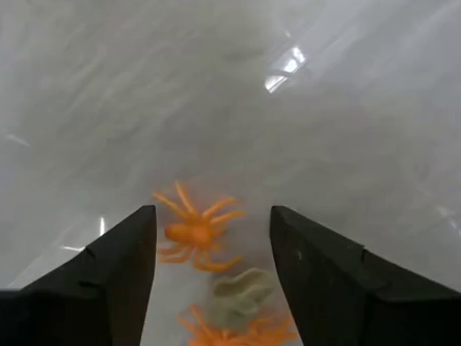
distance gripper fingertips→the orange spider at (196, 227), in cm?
0.8 cm
